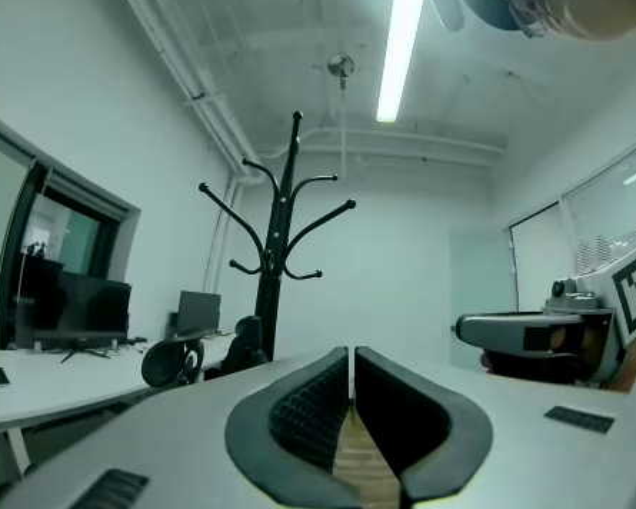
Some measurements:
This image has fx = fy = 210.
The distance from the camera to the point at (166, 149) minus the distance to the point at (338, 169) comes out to -1.35m.
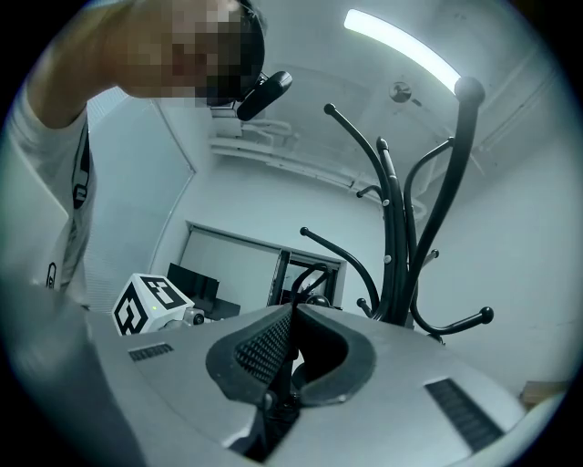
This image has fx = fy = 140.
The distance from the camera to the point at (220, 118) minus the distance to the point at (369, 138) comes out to -0.31m.
